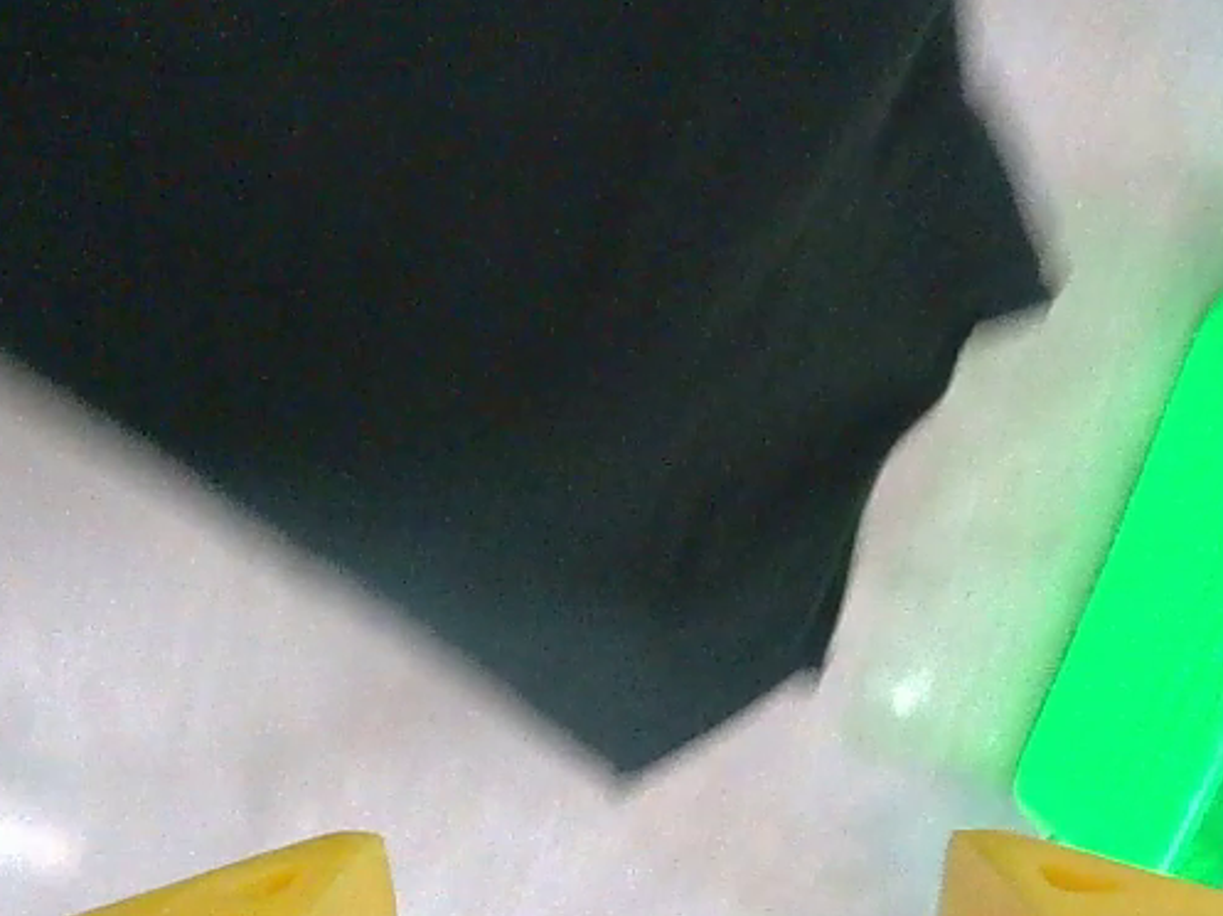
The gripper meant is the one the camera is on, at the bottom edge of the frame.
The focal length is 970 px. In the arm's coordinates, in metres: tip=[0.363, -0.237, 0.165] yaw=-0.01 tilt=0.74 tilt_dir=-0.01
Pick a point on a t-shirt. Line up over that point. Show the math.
T-shirt: pixel (451, 294)
Going straight down, the gripper lands at: (178, 471)
Gap right in the picture ≈ 0.062 m
Gap up in the picture ≈ 0.026 m
Picture right, in the arm's axes = (cos(yaw), sin(yaw)) = (cos(-0.01), sin(-0.01)) = (1.000, -0.010)
Picture up, in the arm's axes = (-sin(yaw), cos(yaw)) = (0.010, 1.000)
Move = gap right × picture right + gap up × picture up = 0.062 × (1.000, -0.010) + 0.026 × (0.010, 1.000) = (0.062, 0.025) m
Target = tip + move = (0.363, -0.237) + (0.062, 0.025) = (0.425, -0.212) m
Distance to move = √(0.062² + 0.025²) = 0.067 m
Already lined up (within 0.02 m)? 0.067 ≥ 0.02, so no
